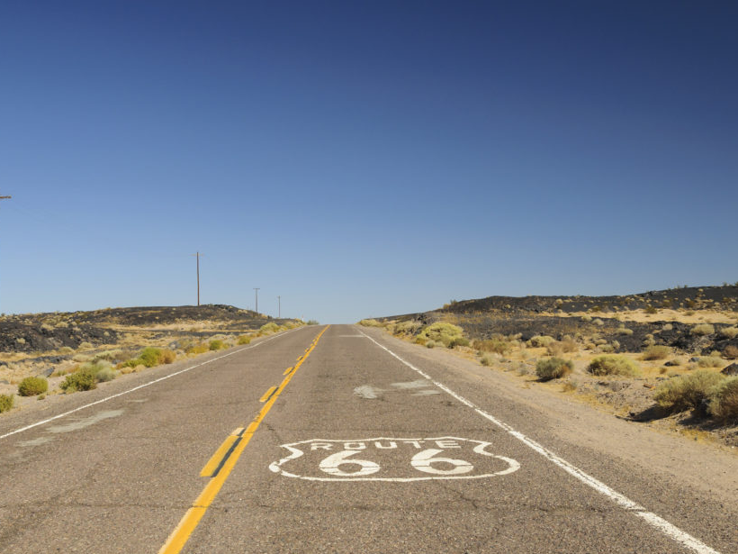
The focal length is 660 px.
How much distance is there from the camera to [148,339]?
61.6 meters

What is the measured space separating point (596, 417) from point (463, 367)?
439 inches

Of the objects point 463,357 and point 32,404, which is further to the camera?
point 463,357

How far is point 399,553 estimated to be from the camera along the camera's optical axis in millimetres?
4759

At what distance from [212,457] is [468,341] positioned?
31876mm

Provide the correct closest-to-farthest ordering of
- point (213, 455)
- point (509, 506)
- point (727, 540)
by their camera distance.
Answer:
point (727, 540) → point (509, 506) → point (213, 455)

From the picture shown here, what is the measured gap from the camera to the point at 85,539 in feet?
17.3

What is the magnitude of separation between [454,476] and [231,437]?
398 centimetres

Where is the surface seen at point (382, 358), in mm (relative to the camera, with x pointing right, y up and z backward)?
(572, -3374, -26629)

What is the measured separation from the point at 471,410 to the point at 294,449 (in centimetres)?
450

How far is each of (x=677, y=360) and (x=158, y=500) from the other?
72.3ft

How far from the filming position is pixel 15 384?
22.1m

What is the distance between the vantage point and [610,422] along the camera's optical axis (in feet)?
38.7

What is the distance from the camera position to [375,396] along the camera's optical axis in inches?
566

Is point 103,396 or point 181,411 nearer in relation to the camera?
point 181,411

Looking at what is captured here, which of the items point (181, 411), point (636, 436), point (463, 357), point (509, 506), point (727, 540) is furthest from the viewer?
point (463, 357)

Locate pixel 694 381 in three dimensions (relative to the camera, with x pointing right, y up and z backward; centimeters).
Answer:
(598, -195, -1201)

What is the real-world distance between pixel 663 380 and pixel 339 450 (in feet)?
39.2

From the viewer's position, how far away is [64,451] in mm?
9060

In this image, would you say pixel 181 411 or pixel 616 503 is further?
pixel 181 411

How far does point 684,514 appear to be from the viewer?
5756 mm

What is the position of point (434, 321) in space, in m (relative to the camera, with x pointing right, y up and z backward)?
(7.72, -5.47, -77.78)

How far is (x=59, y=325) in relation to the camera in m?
68.1
